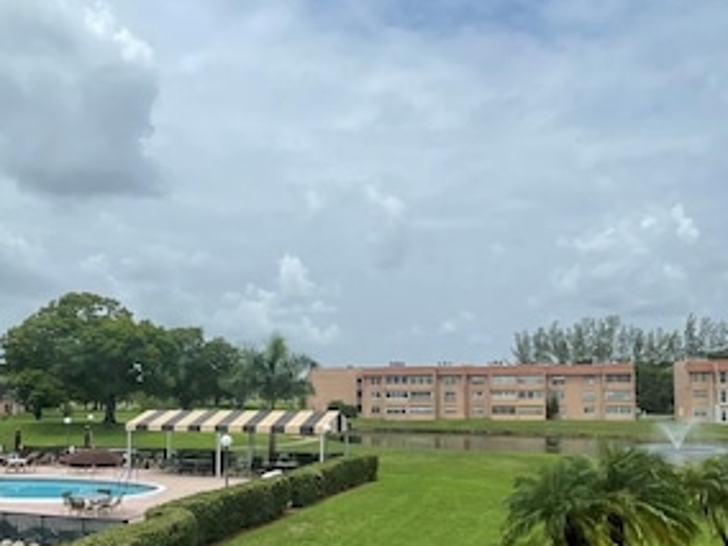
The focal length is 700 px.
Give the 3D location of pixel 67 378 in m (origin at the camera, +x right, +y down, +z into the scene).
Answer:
(-15.05, 5.59, 35.41)

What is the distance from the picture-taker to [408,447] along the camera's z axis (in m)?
24.6

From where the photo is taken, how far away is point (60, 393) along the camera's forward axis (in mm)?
34281

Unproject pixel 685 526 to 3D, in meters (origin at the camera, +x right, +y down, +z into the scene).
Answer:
(2.18, 1.74, 4.58)

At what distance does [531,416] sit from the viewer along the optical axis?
131ft

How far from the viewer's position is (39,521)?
11.3 metres

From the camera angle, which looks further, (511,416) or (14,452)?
(511,416)

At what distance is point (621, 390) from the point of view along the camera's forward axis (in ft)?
62.2

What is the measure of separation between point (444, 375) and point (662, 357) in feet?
133

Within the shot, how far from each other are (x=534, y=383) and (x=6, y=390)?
29660 mm

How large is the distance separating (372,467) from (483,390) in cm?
3265

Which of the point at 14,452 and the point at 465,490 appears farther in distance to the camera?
the point at 14,452

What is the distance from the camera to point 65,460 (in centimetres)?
1878

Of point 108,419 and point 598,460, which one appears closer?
point 598,460

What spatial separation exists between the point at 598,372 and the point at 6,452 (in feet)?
79.0

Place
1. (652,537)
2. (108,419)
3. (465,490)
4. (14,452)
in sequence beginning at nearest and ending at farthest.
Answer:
(652,537) < (465,490) < (14,452) < (108,419)

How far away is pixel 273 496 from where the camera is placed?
33.8 ft

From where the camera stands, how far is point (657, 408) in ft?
24.4

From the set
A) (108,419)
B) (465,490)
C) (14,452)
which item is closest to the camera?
(465,490)

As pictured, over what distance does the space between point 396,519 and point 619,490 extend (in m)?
5.81

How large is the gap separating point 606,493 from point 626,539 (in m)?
0.36

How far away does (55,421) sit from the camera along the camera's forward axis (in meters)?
37.5

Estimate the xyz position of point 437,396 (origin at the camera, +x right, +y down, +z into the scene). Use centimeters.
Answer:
(508, 886, 4816)
